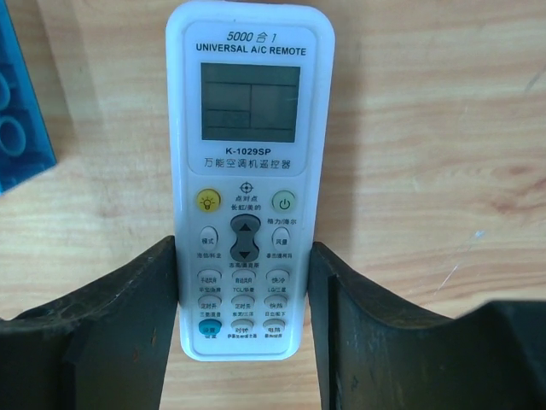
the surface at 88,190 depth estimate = 0.146 m
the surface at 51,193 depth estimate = 0.146 m
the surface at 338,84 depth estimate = 0.129 m
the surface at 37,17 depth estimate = 0.121 m
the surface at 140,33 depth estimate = 0.123 m
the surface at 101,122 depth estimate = 0.135 m
